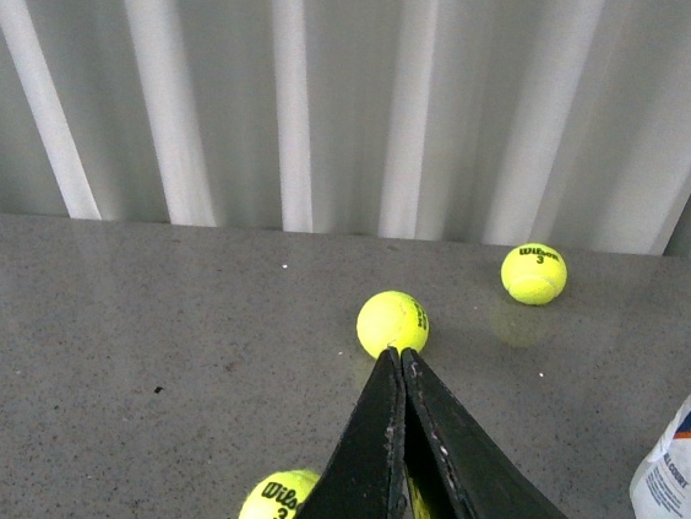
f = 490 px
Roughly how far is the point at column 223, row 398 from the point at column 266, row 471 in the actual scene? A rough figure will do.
About 8 centimetres.

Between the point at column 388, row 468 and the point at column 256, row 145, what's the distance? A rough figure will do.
About 60 centimetres.

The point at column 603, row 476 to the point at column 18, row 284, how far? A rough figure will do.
About 61 centimetres.

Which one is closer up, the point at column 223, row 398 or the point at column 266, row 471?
The point at column 266, row 471.

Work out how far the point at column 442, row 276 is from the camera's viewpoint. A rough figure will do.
About 60 centimetres.

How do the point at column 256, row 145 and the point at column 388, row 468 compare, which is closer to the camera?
The point at column 388, row 468.

